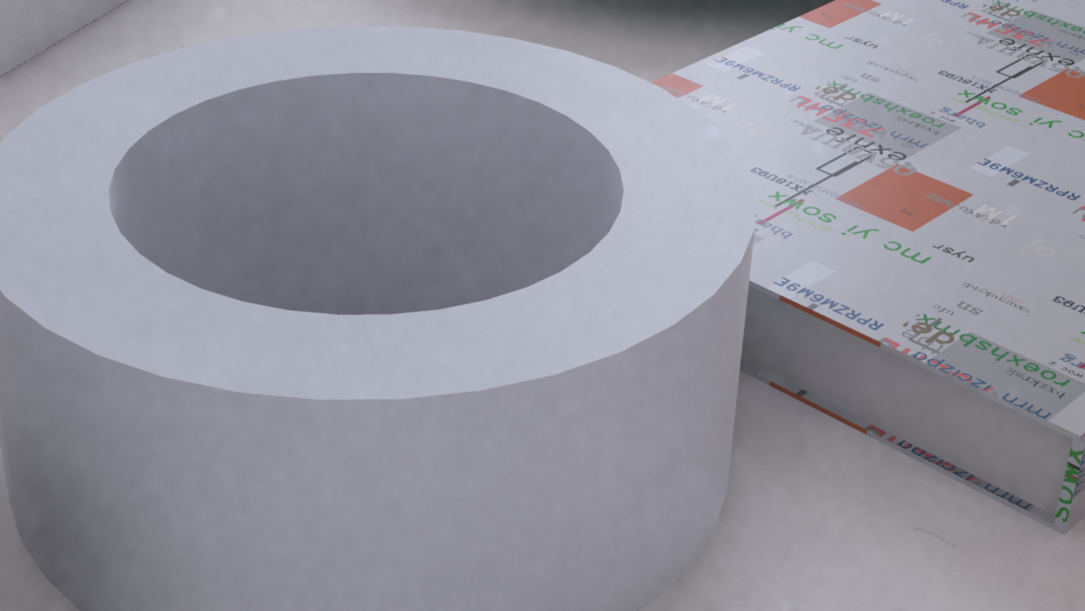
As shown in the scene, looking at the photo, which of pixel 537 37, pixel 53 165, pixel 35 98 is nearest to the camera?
pixel 53 165

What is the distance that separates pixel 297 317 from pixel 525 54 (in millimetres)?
91

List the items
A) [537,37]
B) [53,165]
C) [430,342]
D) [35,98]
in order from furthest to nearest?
1. [537,37]
2. [35,98]
3. [53,165]
4. [430,342]

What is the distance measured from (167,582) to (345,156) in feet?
0.305

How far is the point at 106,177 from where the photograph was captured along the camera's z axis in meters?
0.273

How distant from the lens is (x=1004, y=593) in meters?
0.273

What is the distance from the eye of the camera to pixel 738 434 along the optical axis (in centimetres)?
30.5

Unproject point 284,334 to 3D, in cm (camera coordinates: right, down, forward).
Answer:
(-3.3, 0.4, 23.8)

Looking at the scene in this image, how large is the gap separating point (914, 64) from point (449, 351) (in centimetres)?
18.7

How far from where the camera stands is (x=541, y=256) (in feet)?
1.028

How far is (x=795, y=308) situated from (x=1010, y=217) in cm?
5.1

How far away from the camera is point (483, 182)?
0.314m

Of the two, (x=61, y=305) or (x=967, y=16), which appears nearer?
(x=61, y=305)

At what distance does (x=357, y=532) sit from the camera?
23.7 cm

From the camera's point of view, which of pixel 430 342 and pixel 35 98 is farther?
pixel 35 98

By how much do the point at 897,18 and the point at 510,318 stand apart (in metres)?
0.198

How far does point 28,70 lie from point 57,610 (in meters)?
0.187

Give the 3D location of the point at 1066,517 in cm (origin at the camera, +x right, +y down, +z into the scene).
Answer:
(8.1, 3.3, 28.4)

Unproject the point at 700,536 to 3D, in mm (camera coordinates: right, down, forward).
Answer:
(24, 35, 277)

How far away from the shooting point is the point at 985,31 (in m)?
0.406

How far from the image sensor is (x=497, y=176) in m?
0.312

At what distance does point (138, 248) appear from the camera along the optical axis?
0.290 m

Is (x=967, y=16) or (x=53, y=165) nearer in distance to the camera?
(x=53, y=165)
